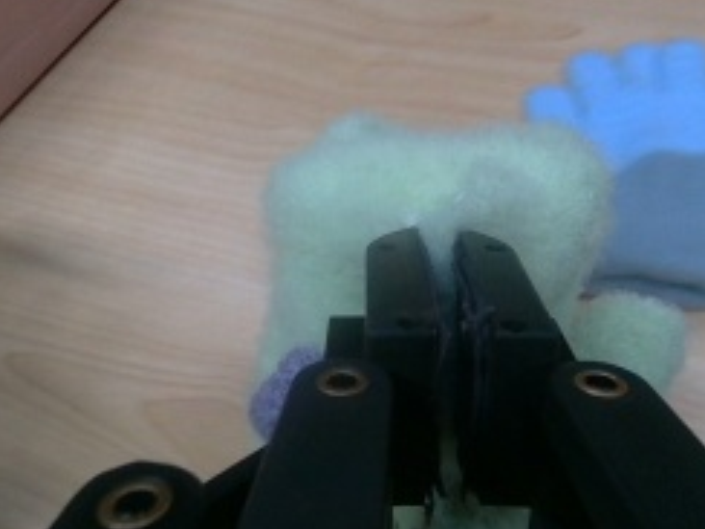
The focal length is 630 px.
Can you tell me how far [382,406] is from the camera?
6.4 cm

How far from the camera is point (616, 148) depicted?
230 mm

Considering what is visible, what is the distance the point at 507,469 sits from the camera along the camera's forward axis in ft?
0.245

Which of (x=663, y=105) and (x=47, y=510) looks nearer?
(x=47, y=510)

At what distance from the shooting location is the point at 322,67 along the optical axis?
0.293 meters

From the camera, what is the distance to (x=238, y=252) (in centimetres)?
23.9

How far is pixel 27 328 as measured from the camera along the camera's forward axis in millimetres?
233

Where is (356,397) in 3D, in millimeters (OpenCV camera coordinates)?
(1, 14, 65)

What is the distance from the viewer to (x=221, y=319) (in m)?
0.223

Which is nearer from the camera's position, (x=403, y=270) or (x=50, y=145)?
(x=403, y=270)

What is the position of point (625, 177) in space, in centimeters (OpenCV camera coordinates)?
(9.7, -3.1, 22.0)

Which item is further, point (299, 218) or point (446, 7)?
point (446, 7)

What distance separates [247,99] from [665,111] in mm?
176

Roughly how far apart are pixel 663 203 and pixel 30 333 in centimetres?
22.8

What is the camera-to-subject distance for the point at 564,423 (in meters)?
0.064

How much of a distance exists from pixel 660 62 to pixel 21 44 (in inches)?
11.25

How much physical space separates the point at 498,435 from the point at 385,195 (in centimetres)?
5.7

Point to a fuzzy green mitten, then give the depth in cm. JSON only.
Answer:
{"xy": [440, 192], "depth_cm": 12.1}
